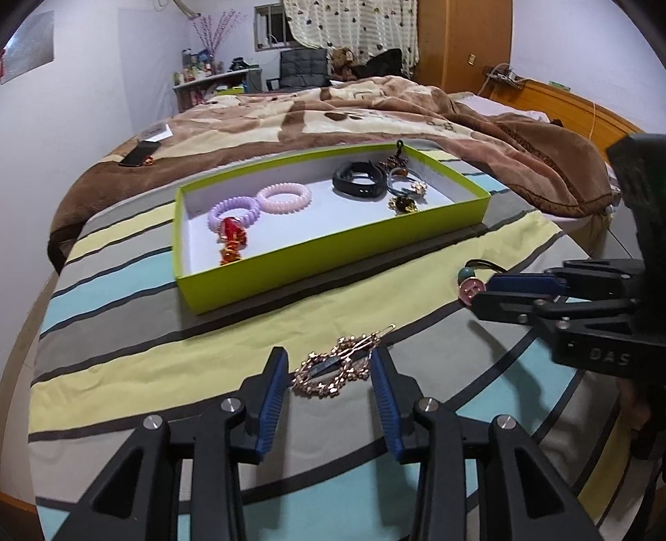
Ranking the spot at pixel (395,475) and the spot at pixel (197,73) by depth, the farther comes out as the spot at pixel (197,73).
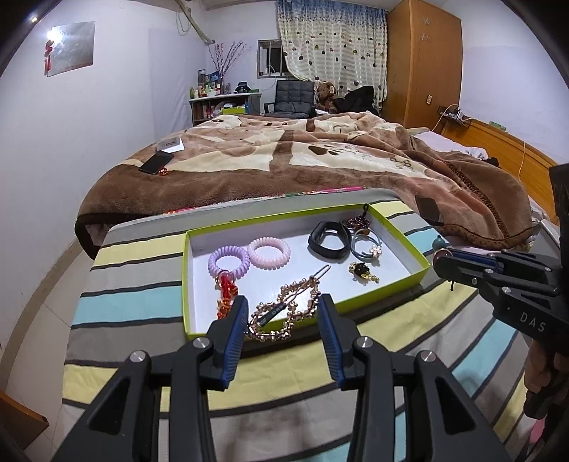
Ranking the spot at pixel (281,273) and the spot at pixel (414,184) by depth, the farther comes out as the spot at pixel (414,184).
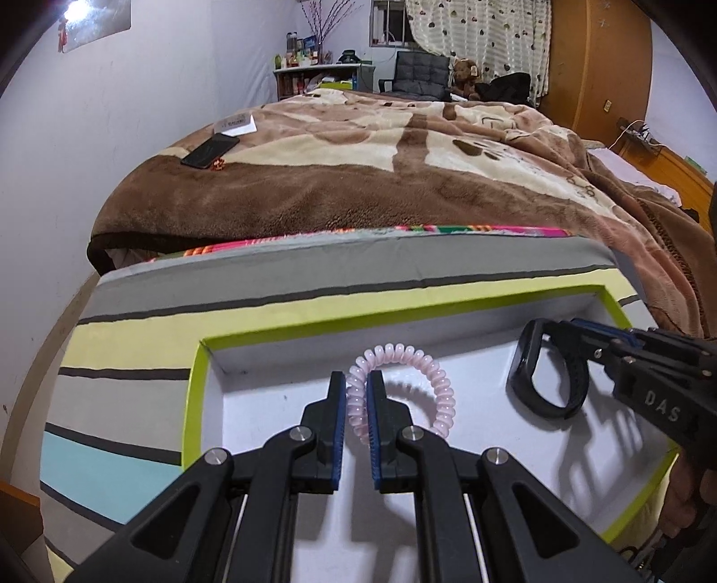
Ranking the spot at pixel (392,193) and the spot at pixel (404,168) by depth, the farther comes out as the spot at pixel (404,168).
